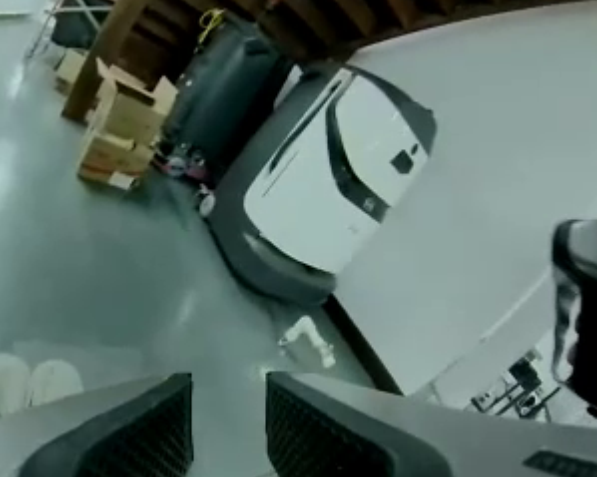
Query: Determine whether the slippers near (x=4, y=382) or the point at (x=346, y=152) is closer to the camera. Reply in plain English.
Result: The nearer one is the slippers near (x=4, y=382).
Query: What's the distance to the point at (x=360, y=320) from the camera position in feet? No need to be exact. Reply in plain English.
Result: Estimated at 5 feet.
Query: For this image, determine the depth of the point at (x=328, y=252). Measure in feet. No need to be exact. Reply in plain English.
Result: That's 5 feet.
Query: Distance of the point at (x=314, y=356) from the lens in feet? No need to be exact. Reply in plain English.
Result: It's roughly 4 feet from the lens.
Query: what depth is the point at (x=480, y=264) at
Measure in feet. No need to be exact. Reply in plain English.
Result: The point at (x=480, y=264) sits about 4 feet away.
